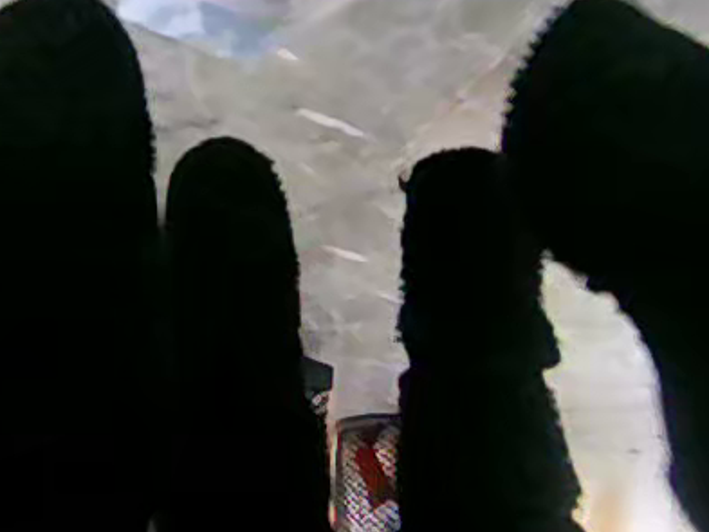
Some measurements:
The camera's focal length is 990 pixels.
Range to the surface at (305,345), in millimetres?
309 mm
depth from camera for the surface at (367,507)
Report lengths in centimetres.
43.3 cm
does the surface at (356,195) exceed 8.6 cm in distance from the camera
yes
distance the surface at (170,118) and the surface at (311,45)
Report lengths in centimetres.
3.6 cm
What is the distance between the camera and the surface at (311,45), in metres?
0.139 m
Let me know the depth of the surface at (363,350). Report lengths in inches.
12.3 in
